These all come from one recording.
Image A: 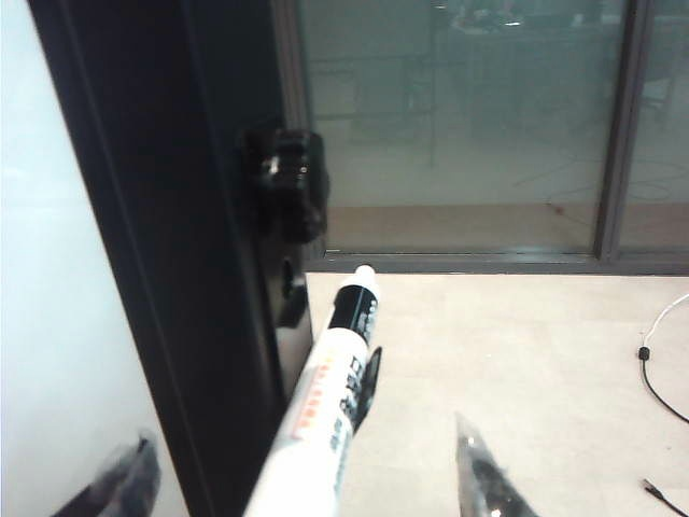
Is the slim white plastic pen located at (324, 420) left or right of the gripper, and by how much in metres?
Right: 0.004 meters.
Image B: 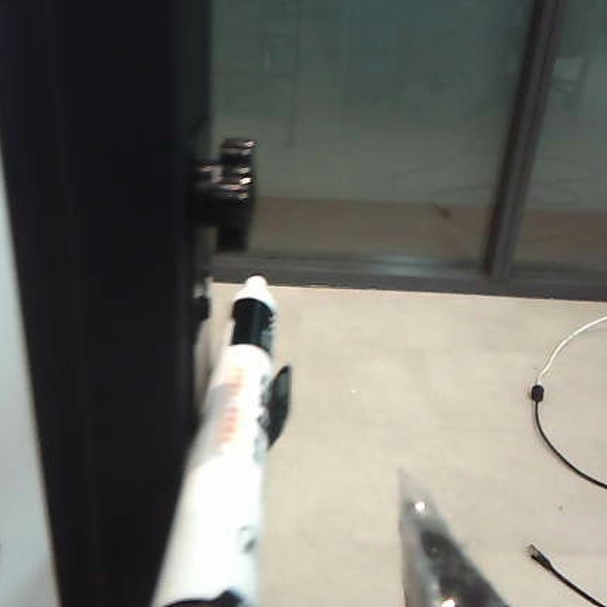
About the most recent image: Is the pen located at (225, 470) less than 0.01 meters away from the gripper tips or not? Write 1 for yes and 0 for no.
0
